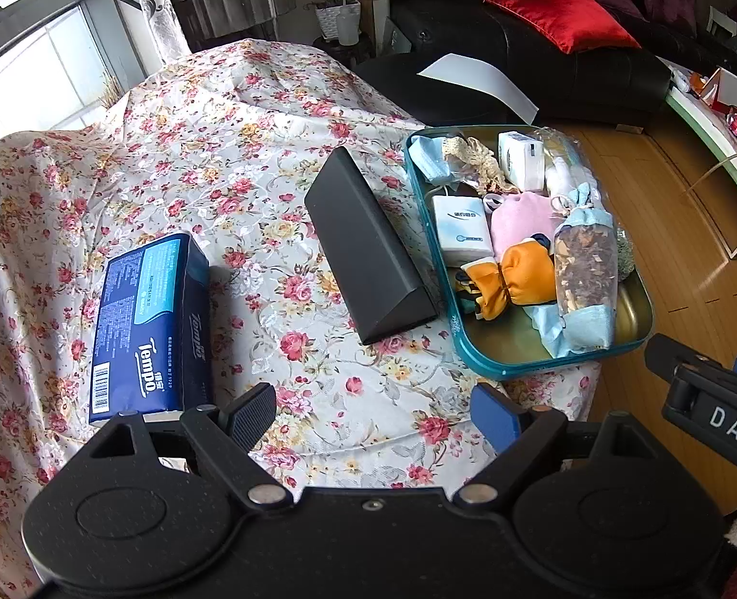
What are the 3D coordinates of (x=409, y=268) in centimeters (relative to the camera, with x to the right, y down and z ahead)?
(2.6, -2.0, 22.9)

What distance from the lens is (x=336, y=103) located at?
43.0 centimetres

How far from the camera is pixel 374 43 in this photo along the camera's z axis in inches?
36.85

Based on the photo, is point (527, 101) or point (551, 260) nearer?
point (551, 260)

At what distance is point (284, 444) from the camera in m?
0.235

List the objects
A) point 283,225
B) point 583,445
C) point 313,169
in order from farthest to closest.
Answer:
point 313,169
point 283,225
point 583,445

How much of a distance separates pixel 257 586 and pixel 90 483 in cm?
4.1

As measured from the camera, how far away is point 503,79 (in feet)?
2.177

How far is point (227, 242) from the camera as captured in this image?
32.9 centimetres

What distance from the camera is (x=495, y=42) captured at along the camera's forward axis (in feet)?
2.349

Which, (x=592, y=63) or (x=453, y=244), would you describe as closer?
(x=453, y=244)

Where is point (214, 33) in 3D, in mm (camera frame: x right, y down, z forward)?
(-374, -647, 632)

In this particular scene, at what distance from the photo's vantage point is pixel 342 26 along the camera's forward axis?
812mm

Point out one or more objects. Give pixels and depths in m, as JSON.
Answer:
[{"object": "black triangular case", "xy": [365, 246], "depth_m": 0.256}, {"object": "teal-rimmed tray", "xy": [486, 361], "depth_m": 0.239}, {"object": "orange fabric pouch", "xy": [509, 277], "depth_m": 0.257}, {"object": "blue Tempo tissue pack", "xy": [149, 328], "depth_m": 0.223}, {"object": "pink cloth", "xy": [520, 220], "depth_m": 0.283}]

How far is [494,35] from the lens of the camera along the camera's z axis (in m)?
0.711

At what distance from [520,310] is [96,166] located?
583mm

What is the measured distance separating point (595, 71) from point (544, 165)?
2.831 ft

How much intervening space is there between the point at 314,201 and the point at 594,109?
1.116 metres
